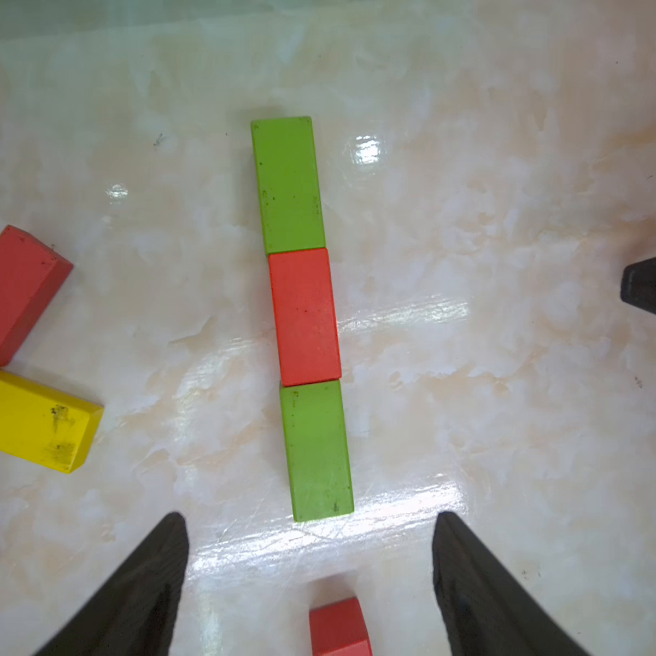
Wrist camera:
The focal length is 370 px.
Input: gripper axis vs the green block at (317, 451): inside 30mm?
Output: no
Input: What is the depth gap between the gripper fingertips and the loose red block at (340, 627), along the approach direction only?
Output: Around 3.7cm to go.
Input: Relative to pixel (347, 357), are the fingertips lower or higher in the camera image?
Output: The fingertips are lower in the camera image.
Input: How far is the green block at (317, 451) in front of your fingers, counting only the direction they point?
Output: About 6.8cm along the axis.
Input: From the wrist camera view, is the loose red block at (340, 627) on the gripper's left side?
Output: no
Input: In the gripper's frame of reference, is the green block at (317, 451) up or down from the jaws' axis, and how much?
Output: Shift 4.3cm down.
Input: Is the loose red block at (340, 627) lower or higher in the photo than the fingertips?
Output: The loose red block at (340, 627) is lower in the photo.
